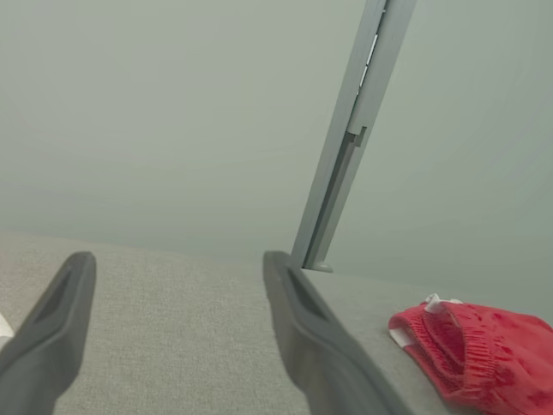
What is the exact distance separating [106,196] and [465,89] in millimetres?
606

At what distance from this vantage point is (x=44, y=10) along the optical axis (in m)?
0.55

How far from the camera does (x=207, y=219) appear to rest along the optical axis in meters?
0.74

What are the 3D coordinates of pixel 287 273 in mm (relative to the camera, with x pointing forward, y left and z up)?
(96, -2, -15)

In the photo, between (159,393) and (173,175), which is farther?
(173,175)

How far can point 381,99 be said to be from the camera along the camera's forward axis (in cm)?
72.6

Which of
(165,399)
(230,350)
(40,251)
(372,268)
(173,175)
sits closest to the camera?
(165,399)

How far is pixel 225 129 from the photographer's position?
68.4 centimetres

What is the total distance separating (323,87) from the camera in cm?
69.5

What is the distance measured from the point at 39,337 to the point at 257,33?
2.088ft

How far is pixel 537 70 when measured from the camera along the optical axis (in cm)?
75.9

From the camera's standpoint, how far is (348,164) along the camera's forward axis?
2.489 ft

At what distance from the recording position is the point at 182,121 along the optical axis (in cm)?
66.2

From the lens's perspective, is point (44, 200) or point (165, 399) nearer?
point (165, 399)

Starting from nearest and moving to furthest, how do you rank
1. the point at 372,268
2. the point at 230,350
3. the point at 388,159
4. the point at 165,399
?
the point at 165,399 < the point at 230,350 < the point at 388,159 < the point at 372,268

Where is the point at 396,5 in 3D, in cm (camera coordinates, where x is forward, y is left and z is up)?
(67.5, -17.5, 30.0)

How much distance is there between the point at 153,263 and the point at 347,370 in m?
0.37

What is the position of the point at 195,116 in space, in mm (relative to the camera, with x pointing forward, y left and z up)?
(664, 127, 144)

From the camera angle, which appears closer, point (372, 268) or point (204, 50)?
point (204, 50)

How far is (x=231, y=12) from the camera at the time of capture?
0.62 metres

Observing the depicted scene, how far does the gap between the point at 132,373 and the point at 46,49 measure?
52.0cm

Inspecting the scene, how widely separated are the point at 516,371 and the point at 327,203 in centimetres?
50.2

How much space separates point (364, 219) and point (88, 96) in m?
0.52
